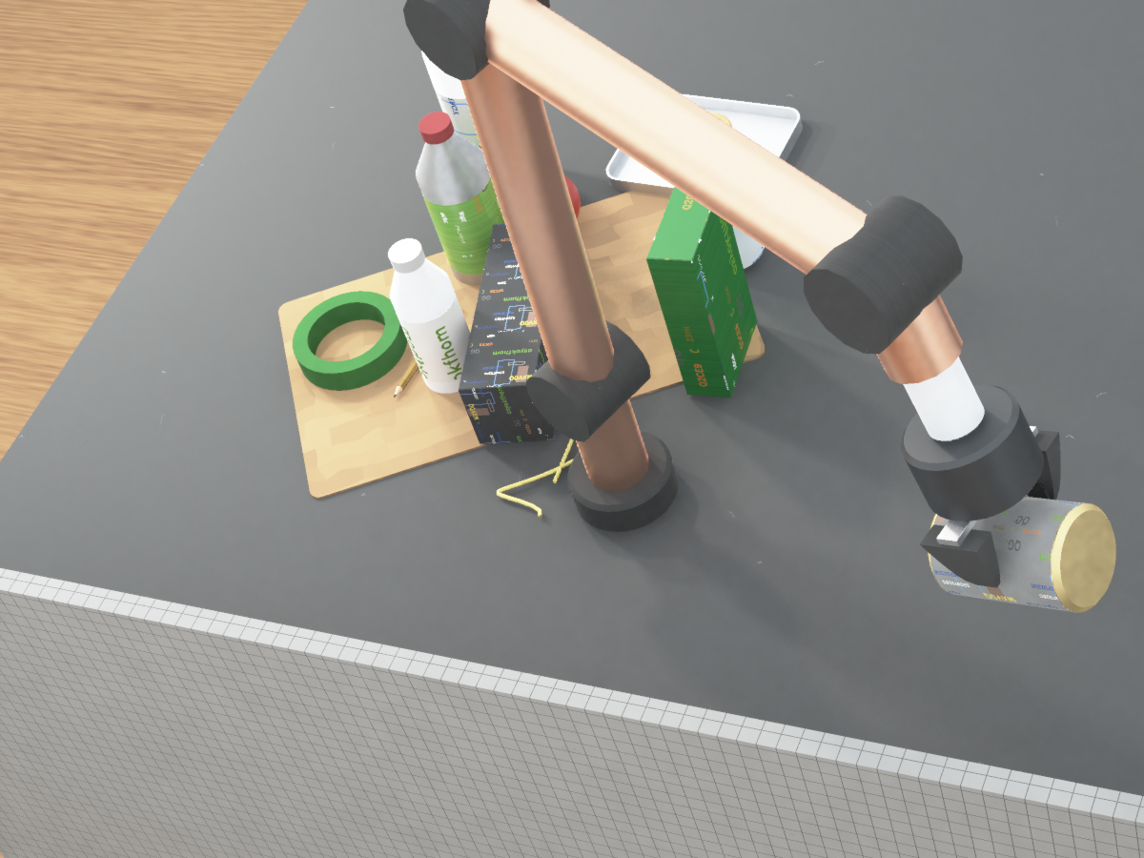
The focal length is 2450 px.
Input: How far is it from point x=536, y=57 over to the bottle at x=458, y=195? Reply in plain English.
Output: The distance of point x=536, y=57 from the bottle at x=458, y=195 is about 2.0 feet.
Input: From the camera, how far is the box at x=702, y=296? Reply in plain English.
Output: Relative to the camera, the box at x=702, y=296 sits at a depth of 6.8 feet.
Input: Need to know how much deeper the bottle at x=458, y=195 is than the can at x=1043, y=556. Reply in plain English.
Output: Taking the can at x=1043, y=556 as the reference, the bottle at x=458, y=195 is farther away by 2.0 feet.
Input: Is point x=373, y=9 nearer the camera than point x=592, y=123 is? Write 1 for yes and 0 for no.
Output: 0
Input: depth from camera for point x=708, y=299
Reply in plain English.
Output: Point x=708, y=299 is at a depth of 6.8 feet.
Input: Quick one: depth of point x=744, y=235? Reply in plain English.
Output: Point x=744, y=235 is at a depth of 7.3 feet.
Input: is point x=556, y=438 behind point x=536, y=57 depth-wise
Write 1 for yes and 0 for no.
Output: 1
